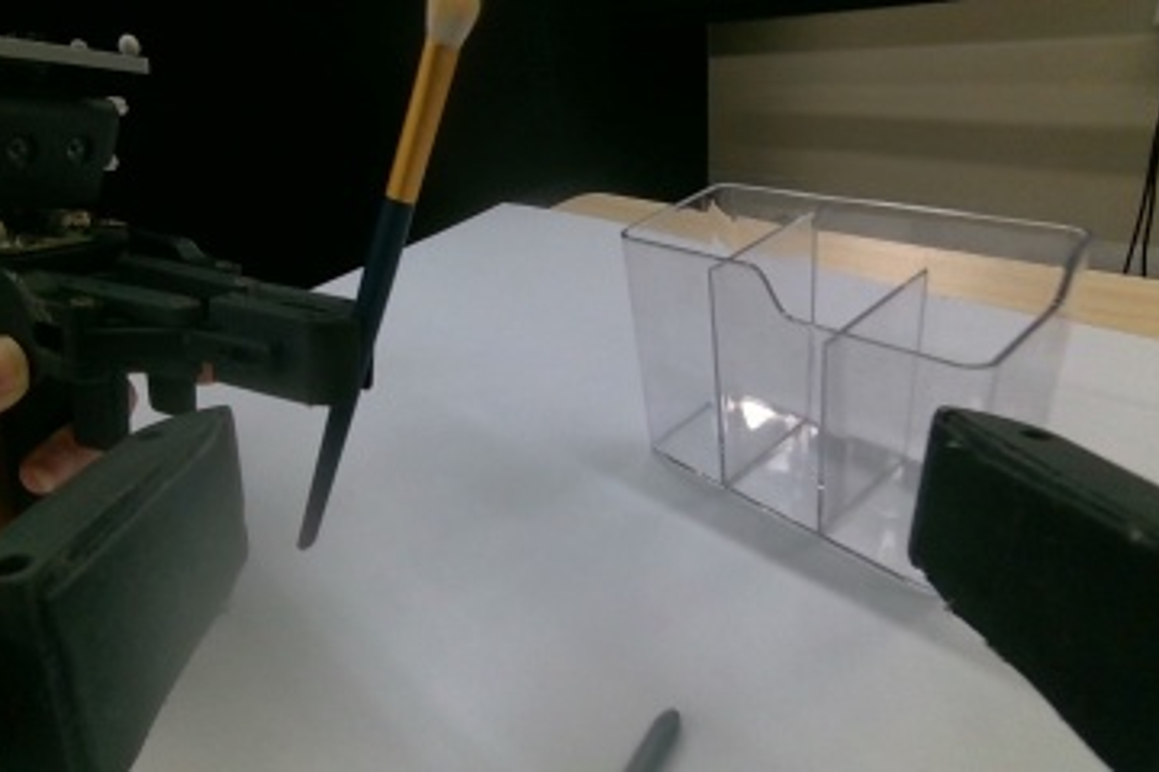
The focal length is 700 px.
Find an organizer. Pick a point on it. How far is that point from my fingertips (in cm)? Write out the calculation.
Where the fingertips would meet: at (565, 425), depth ~ 11.2 cm
Organizer: at (835, 342), depth ~ 19.9 cm
Ahead = object depth - fingertip depth = 19.9 - 11.2 = 8.7 cm
Right of the fingertips ~ 8.4 cm
Down from the fingertips ~ -1.9 cm
Total distance = sqrt(ahead**2 + right**2 + down**2) = sqrt(8.7**2 + 8.4**2 + (-1.9)**2) = 12.2 cm
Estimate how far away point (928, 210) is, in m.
0.219
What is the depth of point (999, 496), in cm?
6.8
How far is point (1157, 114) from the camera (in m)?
1.071
